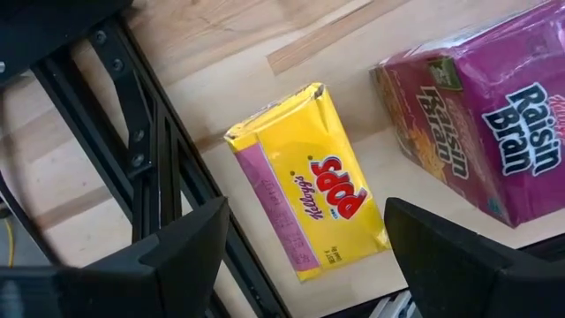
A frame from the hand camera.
With respect to the black rail near (151,168), the fingertips show up on the right side of the frame.
the black rail near (151,168) is the destination; in depth from the camera, the yellow cereal box near (308,194) goes farther
In this photo, the way the yellow cereal box near (308,194) must go, left or right, to reach the black rail near (151,168) is left.
